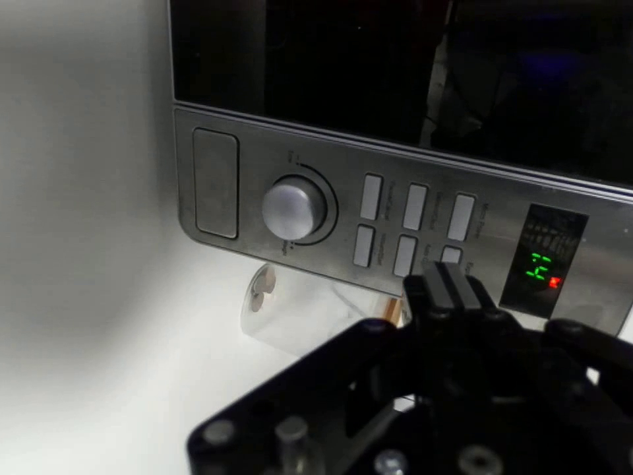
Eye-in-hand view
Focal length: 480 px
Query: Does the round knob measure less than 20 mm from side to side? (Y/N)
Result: N
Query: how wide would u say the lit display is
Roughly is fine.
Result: 24 mm
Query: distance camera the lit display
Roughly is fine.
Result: 217 mm
